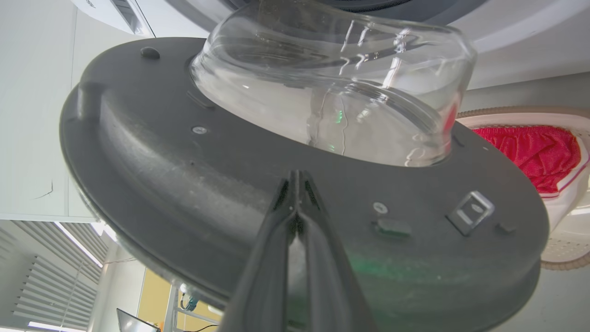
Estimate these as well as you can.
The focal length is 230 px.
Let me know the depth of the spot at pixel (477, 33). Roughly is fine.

31 centimeters

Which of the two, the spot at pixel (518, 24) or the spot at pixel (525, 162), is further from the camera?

The spot at pixel (525, 162)

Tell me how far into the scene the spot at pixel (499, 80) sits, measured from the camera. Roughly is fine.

43 centimeters

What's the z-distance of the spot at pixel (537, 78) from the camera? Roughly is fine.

40 centimeters

